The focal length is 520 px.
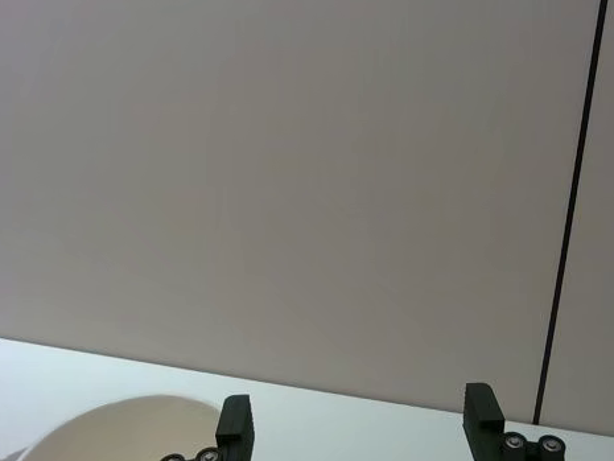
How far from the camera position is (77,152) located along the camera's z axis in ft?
1.484

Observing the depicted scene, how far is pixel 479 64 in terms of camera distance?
324mm

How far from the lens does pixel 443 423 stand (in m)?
0.401

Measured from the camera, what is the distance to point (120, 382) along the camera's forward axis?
47.2cm

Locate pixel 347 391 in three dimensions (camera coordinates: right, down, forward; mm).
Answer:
(36, 140, 445)

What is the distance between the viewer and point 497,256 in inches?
14.28

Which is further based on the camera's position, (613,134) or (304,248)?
(304,248)

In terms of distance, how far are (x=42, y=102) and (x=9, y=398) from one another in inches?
9.93

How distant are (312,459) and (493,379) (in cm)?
15.3

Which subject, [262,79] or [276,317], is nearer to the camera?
[262,79]

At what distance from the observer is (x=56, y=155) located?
461mm

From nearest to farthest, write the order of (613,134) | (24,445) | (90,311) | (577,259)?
(613,134) < (577,259) < (24,445) < (90,311)

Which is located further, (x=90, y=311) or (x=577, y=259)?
(x=90, y=311)

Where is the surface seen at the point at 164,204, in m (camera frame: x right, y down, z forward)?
(-0.117, -0.021, 0.441)

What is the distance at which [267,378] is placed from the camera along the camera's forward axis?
1.536 ft

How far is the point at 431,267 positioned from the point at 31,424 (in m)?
0.339

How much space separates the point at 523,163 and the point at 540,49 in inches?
2.78

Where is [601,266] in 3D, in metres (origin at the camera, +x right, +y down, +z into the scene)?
(0.202, 0.024, 0.340)

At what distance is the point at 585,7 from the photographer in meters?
0.294

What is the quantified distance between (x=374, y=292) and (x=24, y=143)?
326mm

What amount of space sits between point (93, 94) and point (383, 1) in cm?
24.0

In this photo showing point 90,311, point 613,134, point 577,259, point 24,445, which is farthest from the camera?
point 90,311

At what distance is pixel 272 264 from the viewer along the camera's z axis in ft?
1.399
